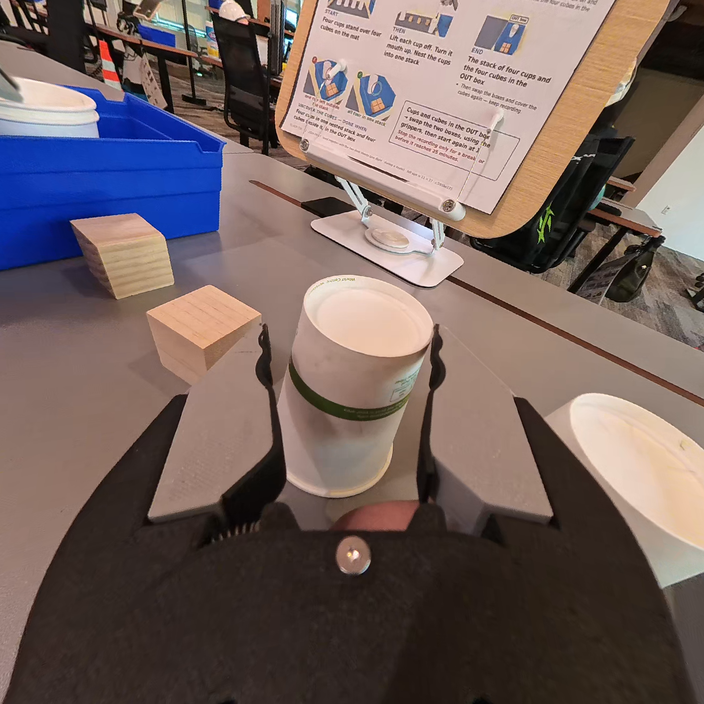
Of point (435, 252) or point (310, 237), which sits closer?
point (310, 237)

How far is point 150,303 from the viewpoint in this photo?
26.8 cm

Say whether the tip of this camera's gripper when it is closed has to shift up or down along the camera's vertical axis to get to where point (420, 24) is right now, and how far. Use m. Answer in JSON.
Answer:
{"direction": "up", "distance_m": 0.312}

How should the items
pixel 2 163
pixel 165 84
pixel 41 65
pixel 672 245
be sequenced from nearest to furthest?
1. pixel 2 163
2. pixel 41 65
3. pixel 165 84
4. pixel 672 245

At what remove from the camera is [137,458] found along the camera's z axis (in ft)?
0.229

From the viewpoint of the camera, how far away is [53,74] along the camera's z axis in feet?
2.728

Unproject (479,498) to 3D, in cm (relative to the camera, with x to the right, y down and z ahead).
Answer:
(2.7, 3.1, 6.2)

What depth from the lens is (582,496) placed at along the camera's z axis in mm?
63

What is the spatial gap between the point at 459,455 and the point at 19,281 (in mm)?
368

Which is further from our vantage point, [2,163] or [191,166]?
[191,166]

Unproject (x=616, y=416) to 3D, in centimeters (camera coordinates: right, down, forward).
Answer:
(11.1, 2.7, 12.4)

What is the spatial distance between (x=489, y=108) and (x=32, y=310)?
43.9cm

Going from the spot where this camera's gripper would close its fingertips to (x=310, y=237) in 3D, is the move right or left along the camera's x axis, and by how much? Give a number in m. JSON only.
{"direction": "left", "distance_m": 0.061}

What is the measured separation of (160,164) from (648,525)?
0.418 meters

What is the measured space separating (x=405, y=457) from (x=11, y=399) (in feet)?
0.834

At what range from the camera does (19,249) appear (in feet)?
0.834

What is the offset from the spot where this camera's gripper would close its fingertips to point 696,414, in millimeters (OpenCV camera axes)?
(384, 84, 176)

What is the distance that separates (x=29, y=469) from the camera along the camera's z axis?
158 millimetres

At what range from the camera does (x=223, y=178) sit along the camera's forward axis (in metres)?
0.541

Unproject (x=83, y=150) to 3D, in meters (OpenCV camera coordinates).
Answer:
(-0.221, -0.166, 0.243)

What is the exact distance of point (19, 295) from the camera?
0.241 meters

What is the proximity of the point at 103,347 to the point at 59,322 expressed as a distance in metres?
0.047

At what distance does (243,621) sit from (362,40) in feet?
1.531

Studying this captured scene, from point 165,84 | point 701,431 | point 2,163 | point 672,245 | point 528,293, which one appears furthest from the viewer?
point 672,245

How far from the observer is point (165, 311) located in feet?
0.636

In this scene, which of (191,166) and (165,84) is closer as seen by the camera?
(191,166)

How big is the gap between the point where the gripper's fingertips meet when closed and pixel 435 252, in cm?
39.6
